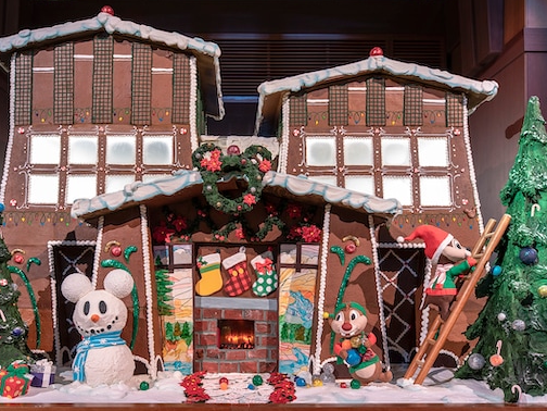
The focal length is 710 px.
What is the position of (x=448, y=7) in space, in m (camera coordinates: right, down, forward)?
(2.22, -2.51, 9.12)

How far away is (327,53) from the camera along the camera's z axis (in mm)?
9080

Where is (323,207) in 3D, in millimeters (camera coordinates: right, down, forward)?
(424, 15, 5969)

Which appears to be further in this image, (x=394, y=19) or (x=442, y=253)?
(x=394, y=19)

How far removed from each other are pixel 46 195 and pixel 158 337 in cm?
177

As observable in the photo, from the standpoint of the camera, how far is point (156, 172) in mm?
6546

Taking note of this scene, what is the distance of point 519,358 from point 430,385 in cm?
76

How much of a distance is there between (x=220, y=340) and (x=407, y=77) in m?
3.07

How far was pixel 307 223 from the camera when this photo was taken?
19.8 feet

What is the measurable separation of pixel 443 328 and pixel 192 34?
5301 millimetres

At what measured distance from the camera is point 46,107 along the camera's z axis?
21.9ft

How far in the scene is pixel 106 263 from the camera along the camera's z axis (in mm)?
5669

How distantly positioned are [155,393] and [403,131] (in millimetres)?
3428

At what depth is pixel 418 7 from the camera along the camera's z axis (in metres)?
9.19

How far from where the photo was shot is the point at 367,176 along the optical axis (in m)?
6.70

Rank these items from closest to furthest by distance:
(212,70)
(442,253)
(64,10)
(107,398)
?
1. (107,398)
2. (442,253)
3. (212,70)
4. (64,10)

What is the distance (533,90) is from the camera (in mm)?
7095

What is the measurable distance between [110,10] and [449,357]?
14.7 feet

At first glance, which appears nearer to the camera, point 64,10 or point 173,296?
point 173,296

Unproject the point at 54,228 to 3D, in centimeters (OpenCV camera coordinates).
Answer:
(-199, 21, 638)

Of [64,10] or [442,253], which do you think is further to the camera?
[64,10]

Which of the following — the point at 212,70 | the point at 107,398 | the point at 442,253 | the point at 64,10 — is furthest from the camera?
the point at 64,10

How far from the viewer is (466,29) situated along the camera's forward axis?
833 cm
